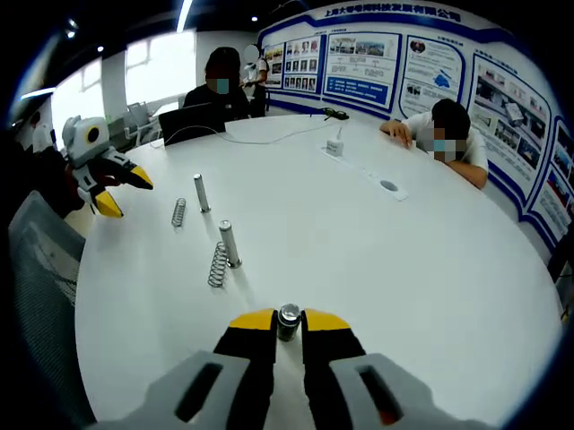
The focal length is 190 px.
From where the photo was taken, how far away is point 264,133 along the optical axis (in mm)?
570

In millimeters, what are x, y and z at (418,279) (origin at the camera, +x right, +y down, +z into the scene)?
(160, 73, 188)

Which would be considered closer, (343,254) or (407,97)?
(343,254)

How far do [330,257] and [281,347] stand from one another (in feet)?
0.38

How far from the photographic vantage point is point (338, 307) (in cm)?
16.5

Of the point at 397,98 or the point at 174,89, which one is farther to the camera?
the point at 174,89

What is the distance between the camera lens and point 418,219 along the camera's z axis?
0.920ft

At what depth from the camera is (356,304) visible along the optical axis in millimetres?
168

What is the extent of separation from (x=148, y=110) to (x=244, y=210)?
4.68 m

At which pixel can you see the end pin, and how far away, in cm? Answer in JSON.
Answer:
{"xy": [287, 313], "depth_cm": 10.9}

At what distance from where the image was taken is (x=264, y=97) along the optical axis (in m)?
2.02

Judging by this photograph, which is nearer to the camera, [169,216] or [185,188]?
[169,216]

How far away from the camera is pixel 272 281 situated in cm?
18.4

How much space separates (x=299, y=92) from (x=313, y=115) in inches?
97.13

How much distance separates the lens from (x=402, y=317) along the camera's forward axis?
15.3cm

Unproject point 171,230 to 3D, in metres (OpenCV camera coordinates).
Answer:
(-0.164, 0.013, 0.225)

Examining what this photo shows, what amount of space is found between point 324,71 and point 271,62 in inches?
67.06

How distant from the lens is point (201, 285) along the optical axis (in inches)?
6.76
